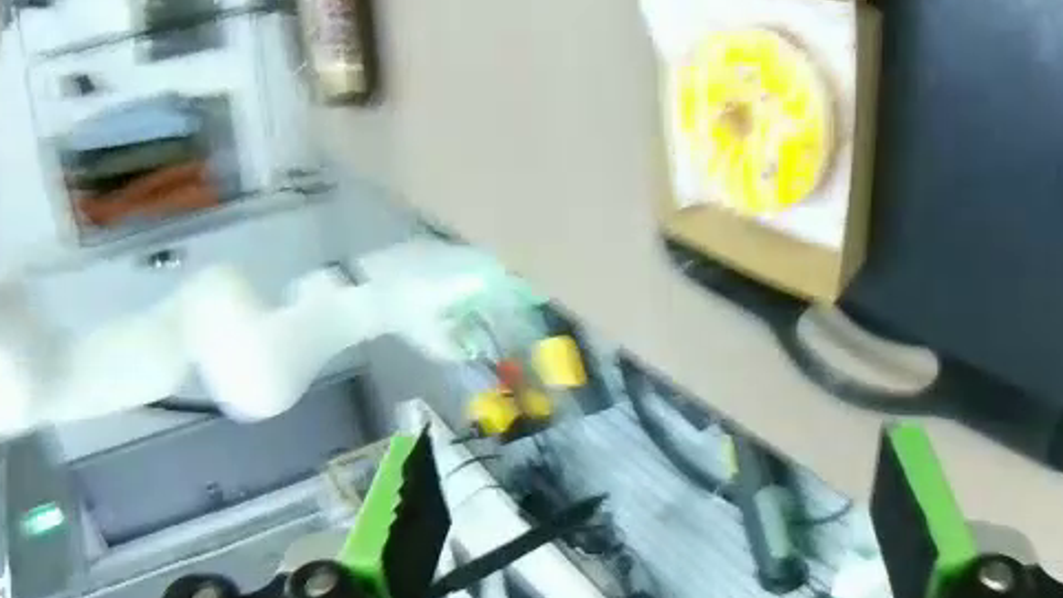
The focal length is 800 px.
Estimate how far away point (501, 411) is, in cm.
104.8
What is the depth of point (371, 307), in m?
1.020
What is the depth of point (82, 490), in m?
3.617
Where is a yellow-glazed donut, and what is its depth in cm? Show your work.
Pixel: (753, 102)
Edges: (741, 30), (767, 212)
Size in pixels = sqrt((767 - 741)^2 + (212 - 30)^2) = 184 px
Real size: about 9.1 cm
Depth = focal length * real size / size in pixels = 800 * 9.1 / 184 = 39.6 cm
